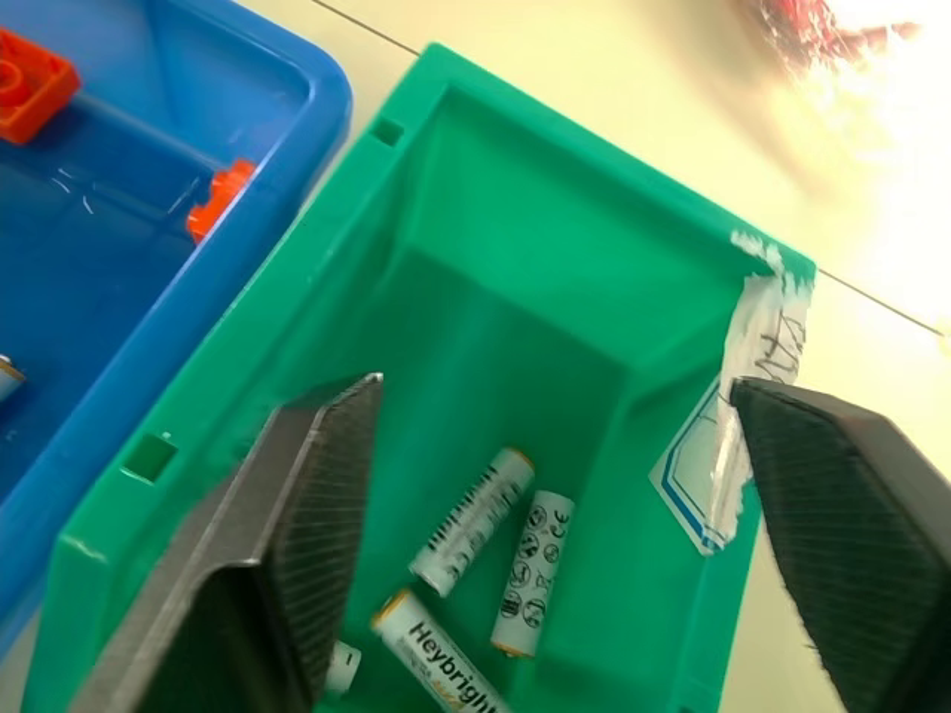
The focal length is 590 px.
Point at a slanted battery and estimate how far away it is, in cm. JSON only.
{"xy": [470, 520], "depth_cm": 18.7}
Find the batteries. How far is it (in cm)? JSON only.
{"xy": [434, 649], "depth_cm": 16.9}
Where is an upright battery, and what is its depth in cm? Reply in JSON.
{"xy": [532, 569], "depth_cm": 18.8}
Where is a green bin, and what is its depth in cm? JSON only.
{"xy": [492, 284], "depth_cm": 22.1}
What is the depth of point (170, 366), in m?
0.125
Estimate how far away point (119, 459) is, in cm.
10.3
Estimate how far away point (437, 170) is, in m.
0.179
